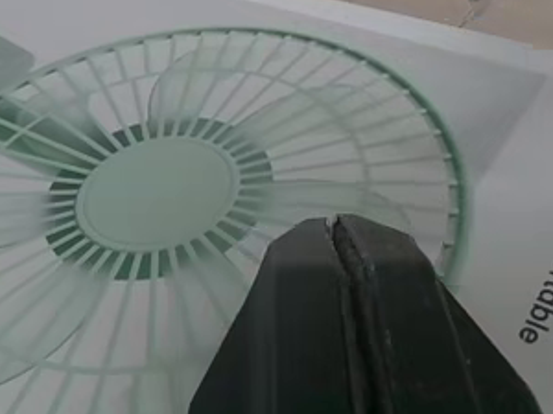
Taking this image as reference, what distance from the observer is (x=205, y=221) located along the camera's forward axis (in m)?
0.120

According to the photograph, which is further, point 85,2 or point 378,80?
point 85,2

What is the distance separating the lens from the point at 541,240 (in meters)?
0.108

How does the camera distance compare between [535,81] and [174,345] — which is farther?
[535,81]

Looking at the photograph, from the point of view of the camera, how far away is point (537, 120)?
0.129m

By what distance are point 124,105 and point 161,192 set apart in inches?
1.15

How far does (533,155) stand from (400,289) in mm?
57

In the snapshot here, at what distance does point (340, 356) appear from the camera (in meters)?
0.066

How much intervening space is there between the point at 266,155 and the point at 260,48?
0.121ft

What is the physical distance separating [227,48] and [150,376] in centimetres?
8.3

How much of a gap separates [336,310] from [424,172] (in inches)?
2.17

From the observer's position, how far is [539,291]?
0.102m

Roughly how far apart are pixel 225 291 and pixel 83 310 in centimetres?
2.1

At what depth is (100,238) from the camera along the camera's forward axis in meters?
0.120

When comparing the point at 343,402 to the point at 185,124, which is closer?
the point at 343,402

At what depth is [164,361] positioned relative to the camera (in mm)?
101

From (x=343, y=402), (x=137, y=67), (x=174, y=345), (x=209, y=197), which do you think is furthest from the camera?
(x=137, y=67)

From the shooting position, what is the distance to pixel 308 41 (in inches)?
6.18

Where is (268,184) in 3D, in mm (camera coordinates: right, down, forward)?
(-1, -4, 124)

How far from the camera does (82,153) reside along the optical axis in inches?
5.41

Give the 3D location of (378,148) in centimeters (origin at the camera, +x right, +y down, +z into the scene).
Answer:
(1.8, -1.0, 12.8)

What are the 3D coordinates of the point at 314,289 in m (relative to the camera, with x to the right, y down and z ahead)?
(0.004, 0.009, 0.077)

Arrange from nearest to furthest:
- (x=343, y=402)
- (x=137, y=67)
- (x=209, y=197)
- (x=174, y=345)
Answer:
1. (x=343, y=402)
2. (x=174, y=345)
3. (x=209, y=197)
4. (x=137, y=67)
